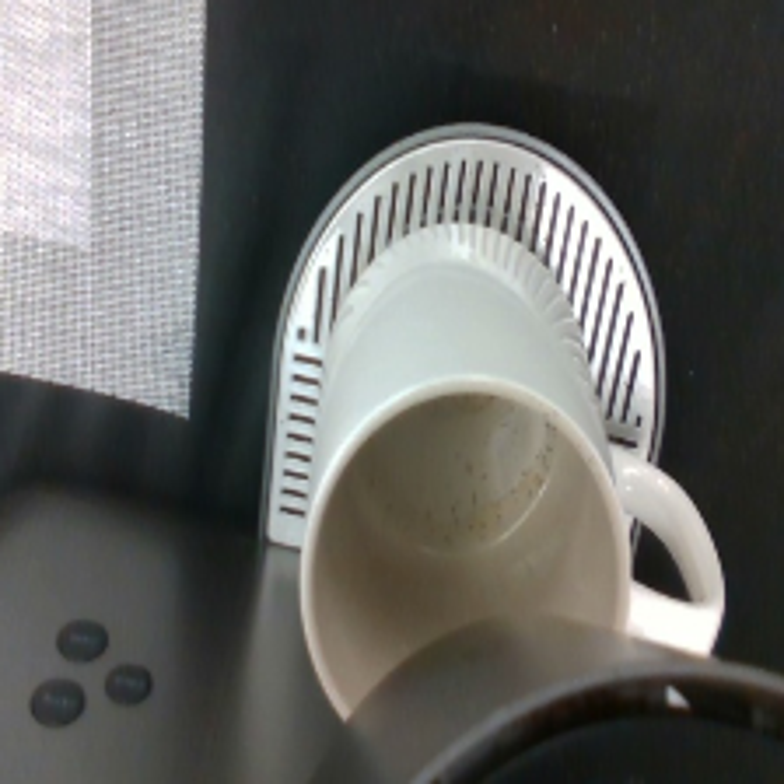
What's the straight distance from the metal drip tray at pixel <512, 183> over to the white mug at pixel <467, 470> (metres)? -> 0.074
